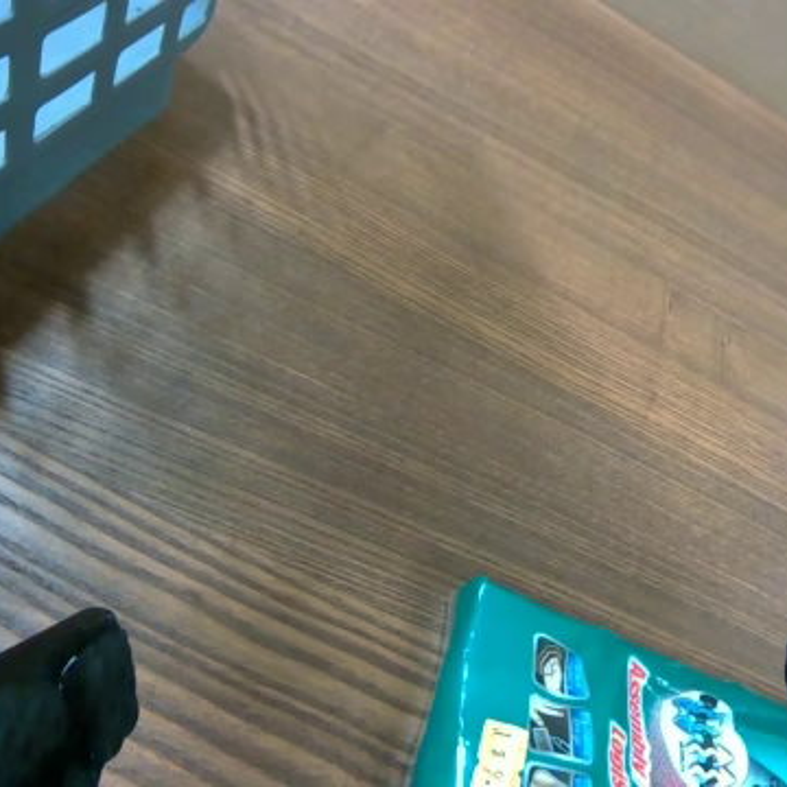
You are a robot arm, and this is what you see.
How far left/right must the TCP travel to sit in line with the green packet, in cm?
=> 2.8 centimetres to the right
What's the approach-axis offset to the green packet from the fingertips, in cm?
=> 6.6 centimetres
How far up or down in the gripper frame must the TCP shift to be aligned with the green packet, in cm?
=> 9.1 centimetres down
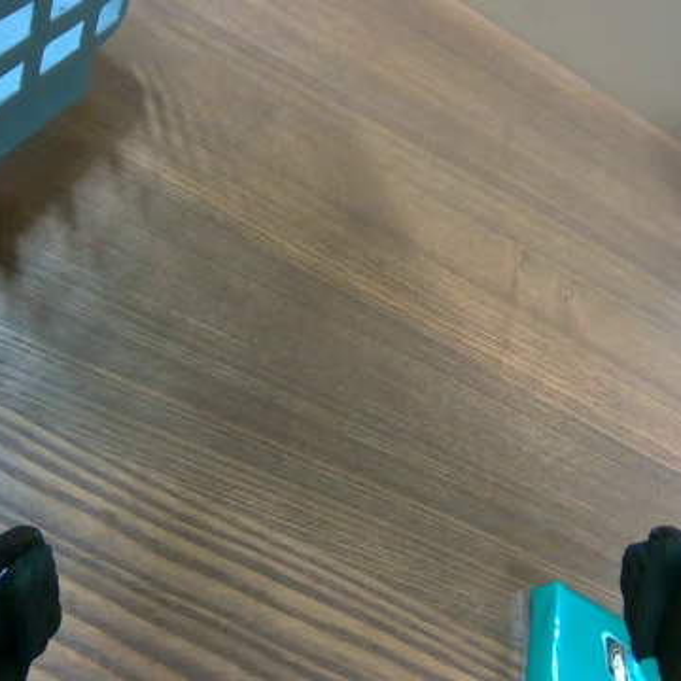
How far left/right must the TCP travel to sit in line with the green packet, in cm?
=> 8.0 centimetres to the right
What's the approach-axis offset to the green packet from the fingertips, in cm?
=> 7.3 centimetres
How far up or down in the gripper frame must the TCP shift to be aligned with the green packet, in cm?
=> 11.7 centimetres down
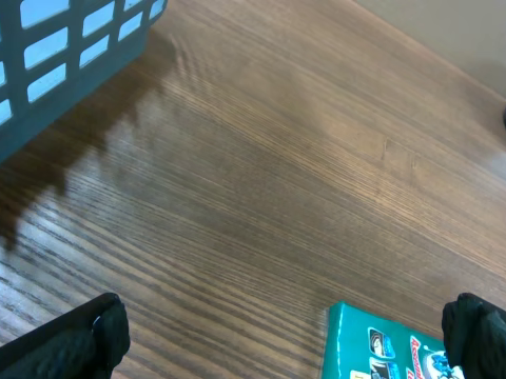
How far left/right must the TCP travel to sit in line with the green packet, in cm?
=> 5.3 centimetres to the right
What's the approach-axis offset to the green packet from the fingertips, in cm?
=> 7.2 centimetres
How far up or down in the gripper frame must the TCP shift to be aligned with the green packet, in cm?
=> 10.4 centimetres down
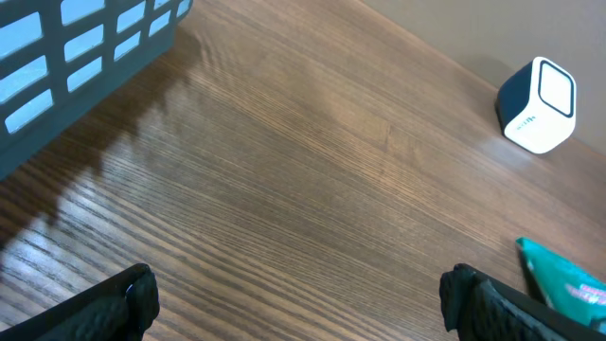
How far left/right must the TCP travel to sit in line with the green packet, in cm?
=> 26.1 centimetres to the right
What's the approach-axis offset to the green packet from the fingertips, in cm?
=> 14.3 centimetres
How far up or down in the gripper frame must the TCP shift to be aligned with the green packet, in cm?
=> 16.2 centimetres down
